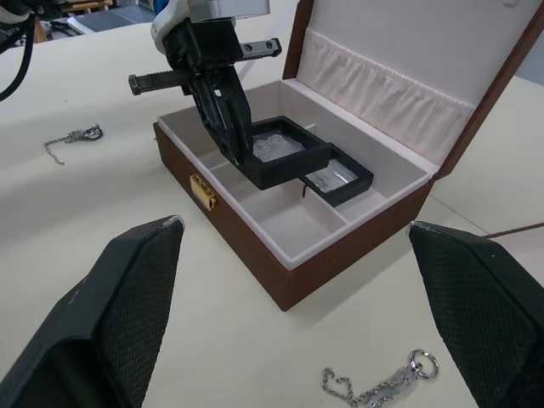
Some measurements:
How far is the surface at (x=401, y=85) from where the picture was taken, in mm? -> 317 mm.
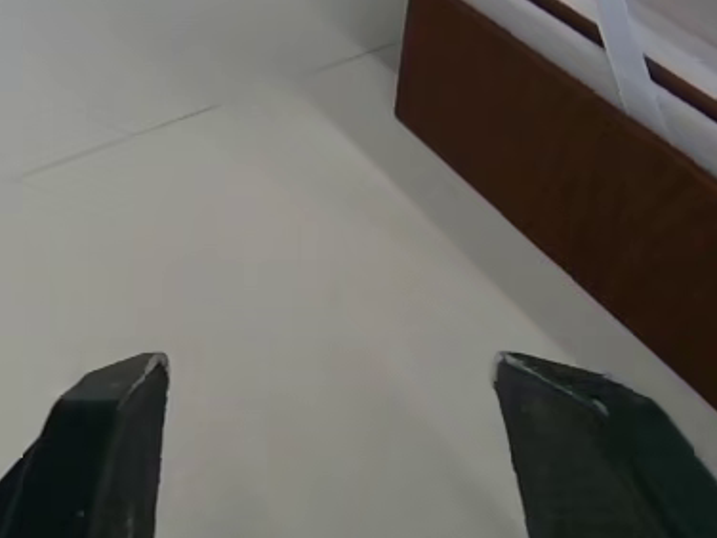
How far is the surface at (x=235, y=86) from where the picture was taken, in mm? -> 280 mm.
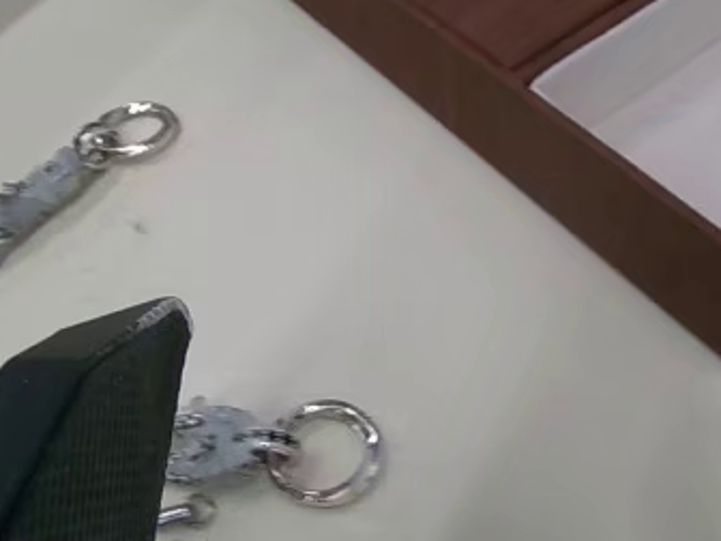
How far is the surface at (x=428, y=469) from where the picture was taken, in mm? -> 146 mm.
